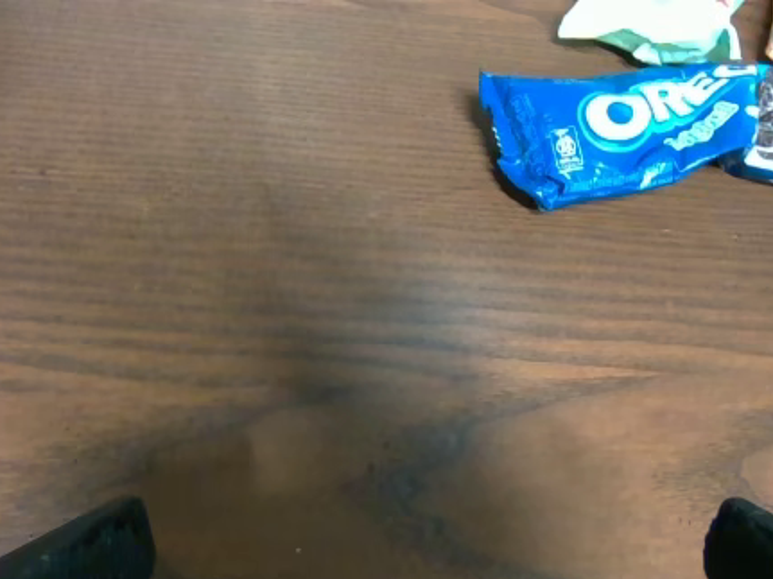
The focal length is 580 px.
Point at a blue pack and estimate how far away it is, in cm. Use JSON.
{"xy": [610, 135], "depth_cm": 21.7}
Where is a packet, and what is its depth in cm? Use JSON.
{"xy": [666, 29], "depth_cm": 25.4}
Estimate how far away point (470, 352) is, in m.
0.197
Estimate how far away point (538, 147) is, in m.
0.214
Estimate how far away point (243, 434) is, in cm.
17.2
